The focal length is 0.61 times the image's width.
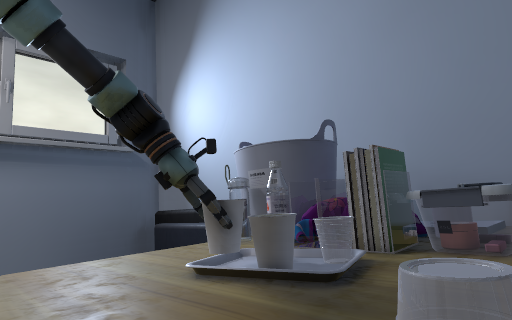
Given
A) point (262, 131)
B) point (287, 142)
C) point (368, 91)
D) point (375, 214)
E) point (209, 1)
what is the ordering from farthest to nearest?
point (209, 1) > point (262, 131) > point (368, 91) > point (287, 142) > point (375, 214)

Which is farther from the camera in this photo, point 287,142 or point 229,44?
point 229,44

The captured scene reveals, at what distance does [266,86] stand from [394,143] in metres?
0.741

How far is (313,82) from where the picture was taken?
1462 millimetres

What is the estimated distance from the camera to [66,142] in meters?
1.931

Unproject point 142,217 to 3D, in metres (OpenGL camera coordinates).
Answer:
(-0.809, -0.410, -2.266)

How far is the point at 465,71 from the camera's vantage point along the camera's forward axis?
3.426 ft

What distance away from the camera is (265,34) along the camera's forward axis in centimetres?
169.6

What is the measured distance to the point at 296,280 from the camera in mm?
438

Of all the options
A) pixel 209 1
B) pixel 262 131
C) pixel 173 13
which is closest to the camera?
pixel 262 131

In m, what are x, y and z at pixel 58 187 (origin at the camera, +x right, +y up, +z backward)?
(-1.192, -0.166, -1.918)

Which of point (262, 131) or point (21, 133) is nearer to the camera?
point (262, 131)

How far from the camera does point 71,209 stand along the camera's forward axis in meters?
1.951

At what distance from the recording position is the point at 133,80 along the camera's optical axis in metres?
2.367

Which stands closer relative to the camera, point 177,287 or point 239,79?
point 177,287

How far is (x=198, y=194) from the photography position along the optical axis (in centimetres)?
50.1

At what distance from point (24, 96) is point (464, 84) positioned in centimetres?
391.3

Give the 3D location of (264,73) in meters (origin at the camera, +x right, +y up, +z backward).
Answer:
(0.045, 0.458, -1.684)

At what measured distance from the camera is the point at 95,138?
7.131 feet

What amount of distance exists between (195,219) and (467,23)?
1524mm

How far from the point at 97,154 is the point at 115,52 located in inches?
30.14

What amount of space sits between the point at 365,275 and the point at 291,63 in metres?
1.281

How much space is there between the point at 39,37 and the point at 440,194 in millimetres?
679
